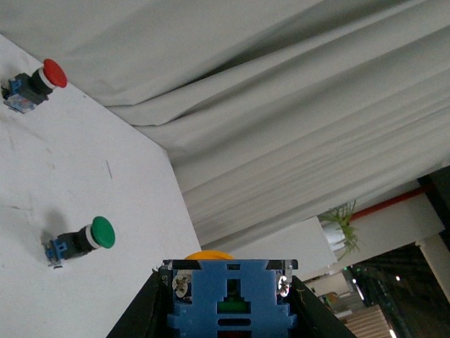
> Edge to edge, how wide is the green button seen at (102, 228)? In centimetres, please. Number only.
3.5
